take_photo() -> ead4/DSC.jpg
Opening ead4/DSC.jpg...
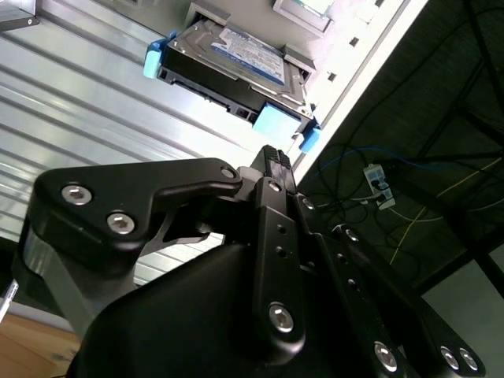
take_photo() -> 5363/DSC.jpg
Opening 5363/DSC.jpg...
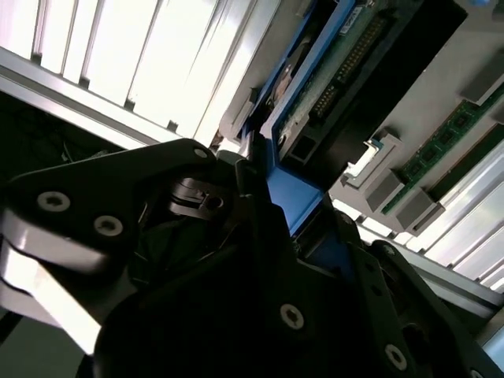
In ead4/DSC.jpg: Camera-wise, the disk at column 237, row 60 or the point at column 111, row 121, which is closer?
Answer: disk at column 237, row 60
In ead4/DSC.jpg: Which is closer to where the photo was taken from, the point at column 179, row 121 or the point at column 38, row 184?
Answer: point at column 38, row 184
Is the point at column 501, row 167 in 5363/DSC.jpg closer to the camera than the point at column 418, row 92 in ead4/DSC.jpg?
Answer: yes
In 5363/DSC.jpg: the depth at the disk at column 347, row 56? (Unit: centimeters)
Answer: 11.7
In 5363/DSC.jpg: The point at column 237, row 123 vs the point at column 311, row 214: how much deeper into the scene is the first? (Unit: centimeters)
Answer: 12.0
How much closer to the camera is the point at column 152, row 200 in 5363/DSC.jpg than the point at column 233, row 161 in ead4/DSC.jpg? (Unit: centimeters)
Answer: 30.8
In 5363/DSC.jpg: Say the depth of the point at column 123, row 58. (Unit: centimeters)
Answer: 24.7
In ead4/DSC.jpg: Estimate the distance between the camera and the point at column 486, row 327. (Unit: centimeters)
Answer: 138.4
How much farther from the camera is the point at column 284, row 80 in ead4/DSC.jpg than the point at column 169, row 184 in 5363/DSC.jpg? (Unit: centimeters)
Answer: 13.9
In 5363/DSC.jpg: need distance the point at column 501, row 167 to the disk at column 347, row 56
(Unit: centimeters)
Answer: 24.5
